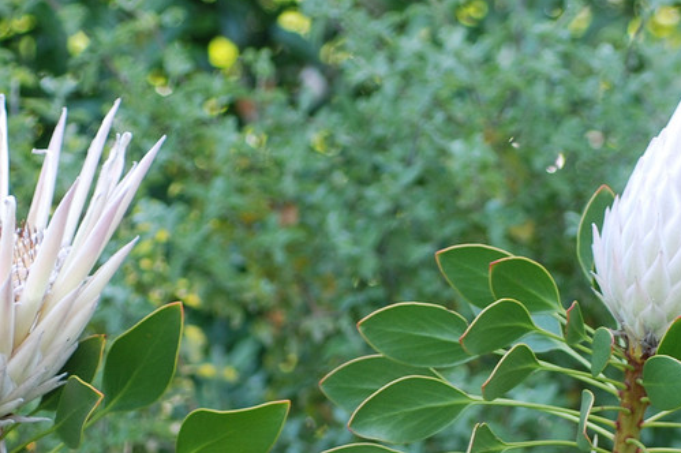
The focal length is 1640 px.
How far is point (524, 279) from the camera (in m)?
0.700
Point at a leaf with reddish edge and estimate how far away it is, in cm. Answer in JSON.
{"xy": [416, 334], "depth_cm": 72.9}
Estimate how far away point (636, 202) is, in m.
0.674
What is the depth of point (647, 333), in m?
0.691
